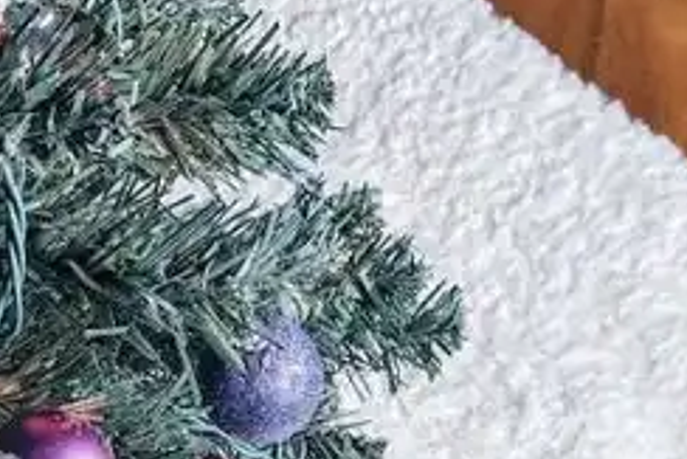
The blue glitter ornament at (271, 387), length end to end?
Around 0.06 meters.
